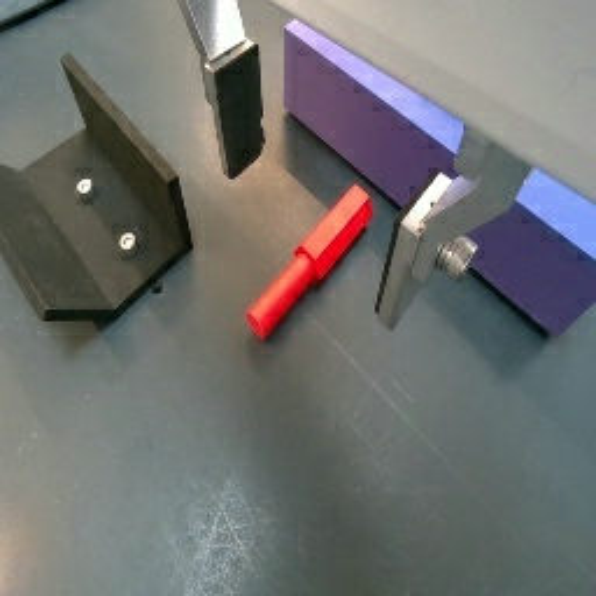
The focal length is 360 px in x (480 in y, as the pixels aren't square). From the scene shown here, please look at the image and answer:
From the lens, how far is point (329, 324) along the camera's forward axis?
0.221 metres

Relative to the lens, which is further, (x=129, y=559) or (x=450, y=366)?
(x=450, y=366)

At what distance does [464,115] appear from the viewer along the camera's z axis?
0.216 feet

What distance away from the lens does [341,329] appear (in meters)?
0.221

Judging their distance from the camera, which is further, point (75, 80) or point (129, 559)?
point (75, 80)

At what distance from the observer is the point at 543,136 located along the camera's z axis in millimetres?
57

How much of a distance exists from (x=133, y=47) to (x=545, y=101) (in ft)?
1.177

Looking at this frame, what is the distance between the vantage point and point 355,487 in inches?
7.26

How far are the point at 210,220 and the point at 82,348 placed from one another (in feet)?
0.325

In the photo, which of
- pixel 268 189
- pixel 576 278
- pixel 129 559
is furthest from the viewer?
pixel 268 189

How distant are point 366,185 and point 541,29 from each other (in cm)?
22.0

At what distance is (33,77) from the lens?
0.303m

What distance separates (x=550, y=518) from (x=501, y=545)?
0.099 feet

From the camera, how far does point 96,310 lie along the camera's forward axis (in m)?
0.201

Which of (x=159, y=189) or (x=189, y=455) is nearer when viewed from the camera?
(x=189, y=455)

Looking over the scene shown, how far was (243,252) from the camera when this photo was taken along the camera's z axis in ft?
0.787

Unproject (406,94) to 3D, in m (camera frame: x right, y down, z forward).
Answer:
(0.073, -0.097, 0.229)

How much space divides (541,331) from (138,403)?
0.243 m

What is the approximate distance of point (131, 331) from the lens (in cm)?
21.4

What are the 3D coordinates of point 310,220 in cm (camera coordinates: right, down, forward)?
(1.4, -4.1, 25.4)

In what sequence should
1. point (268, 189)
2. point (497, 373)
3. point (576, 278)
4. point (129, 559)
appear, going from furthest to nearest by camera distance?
1. point (268, 189)
2. point (497, 373)
3. point (576, 278)
4. point (129, 559)

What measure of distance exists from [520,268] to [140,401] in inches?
8.84

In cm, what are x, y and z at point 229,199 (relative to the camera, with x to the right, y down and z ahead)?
(-4.4, -5.3, 25.8)
